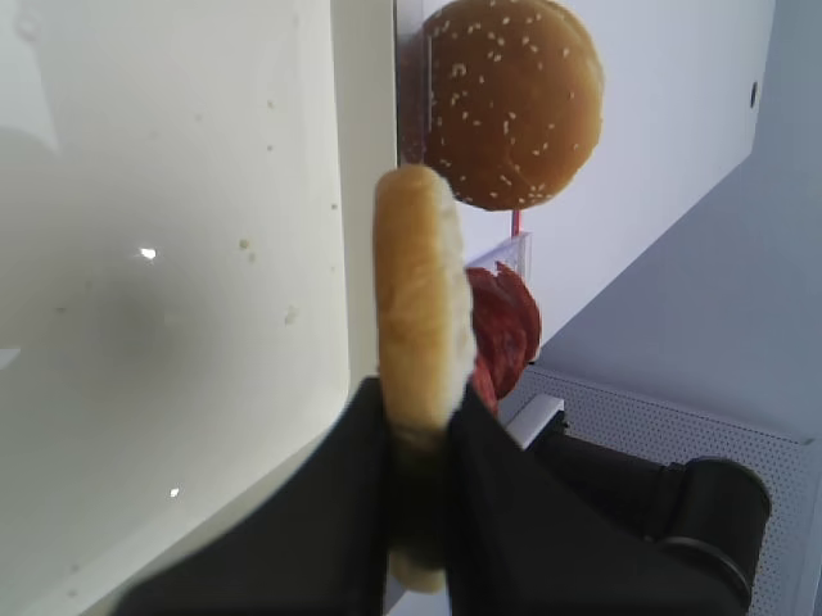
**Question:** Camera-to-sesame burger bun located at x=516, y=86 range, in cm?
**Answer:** 24.7

